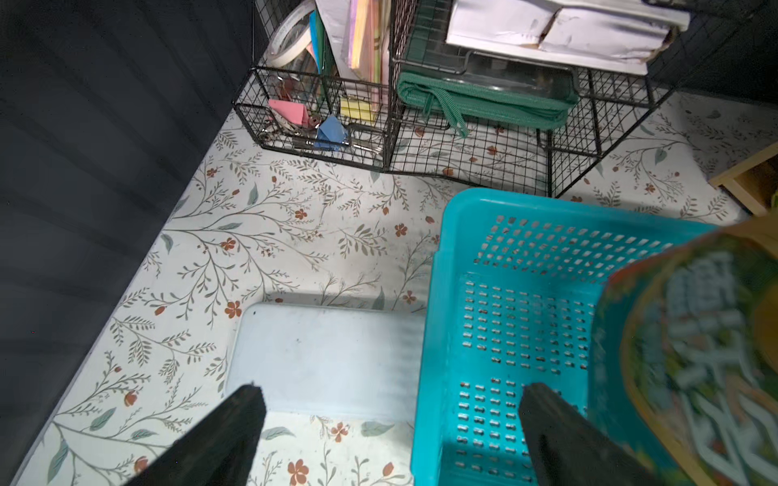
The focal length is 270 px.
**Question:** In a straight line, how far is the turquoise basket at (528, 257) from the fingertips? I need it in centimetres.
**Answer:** 24.3

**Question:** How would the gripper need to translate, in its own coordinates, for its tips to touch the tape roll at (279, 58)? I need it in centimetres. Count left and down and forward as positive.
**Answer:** (+13.0, -12.6, +32.2)

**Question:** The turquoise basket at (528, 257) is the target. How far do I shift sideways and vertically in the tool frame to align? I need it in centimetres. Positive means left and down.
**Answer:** (-14.6, +5.4)

